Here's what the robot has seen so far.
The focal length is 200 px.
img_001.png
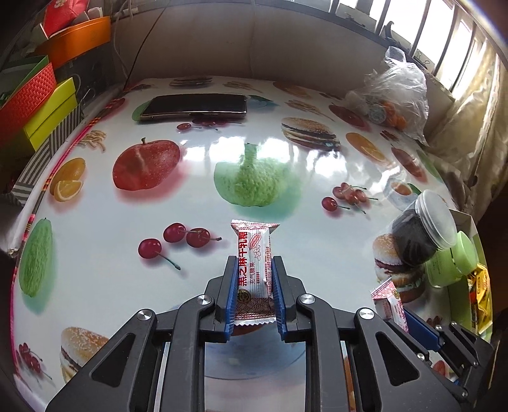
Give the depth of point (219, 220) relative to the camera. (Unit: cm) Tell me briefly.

Maybe 16.4 cm.

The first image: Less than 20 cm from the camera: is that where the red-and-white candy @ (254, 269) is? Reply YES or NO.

YES

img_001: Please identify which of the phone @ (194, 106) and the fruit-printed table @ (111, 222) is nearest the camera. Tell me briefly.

The fruit-printed table sits closer.

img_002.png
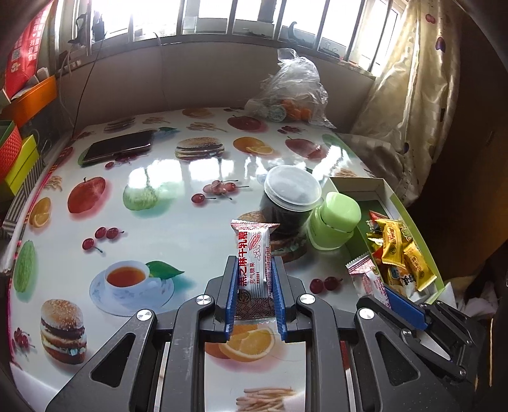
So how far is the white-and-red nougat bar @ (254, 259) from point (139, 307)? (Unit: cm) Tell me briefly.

Somewhere around 14.7 cm.

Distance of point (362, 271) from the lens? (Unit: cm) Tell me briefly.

Its depth is about 12.8 cm.

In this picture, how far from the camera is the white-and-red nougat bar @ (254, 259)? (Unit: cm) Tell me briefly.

That's 11.5 cm.

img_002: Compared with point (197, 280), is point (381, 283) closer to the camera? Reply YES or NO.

YES

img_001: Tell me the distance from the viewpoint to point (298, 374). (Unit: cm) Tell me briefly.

It's about 10.3 cm away.

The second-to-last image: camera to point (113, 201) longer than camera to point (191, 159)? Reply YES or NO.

NO

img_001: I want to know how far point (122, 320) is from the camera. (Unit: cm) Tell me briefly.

It's roughly 10.5 cm from the lens.

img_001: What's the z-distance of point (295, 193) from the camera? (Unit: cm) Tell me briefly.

That's 19.2 cm.

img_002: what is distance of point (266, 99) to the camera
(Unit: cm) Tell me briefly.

Somewhere near 44.2 cm.

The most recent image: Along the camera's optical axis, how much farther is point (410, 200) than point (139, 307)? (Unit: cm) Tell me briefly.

Point (410, 200) is farther by 38.2 cm.

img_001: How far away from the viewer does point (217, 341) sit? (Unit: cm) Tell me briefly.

The camera is 6.6 cm from point (217, 341).

